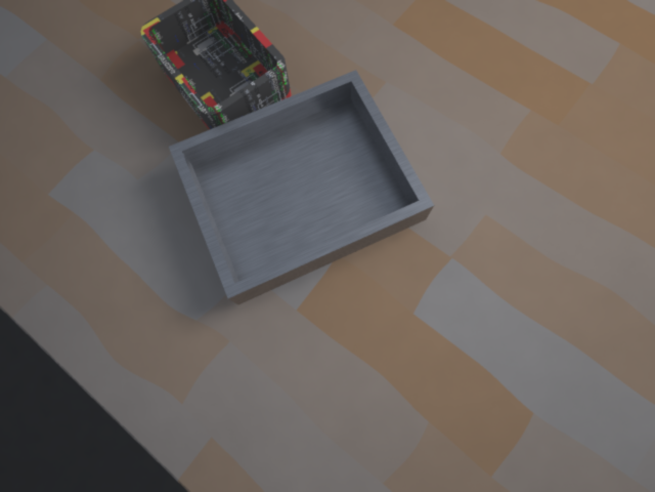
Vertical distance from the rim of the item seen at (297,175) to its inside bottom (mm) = 24
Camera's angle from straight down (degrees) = 16
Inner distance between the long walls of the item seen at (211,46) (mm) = 71
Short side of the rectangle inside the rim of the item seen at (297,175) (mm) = 122
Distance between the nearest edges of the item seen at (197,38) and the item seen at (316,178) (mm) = 4
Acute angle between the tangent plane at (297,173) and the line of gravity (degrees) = 90
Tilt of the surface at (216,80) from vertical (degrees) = 90
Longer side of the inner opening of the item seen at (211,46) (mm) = 104
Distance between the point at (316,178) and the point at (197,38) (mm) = 193
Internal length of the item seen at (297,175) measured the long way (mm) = 155
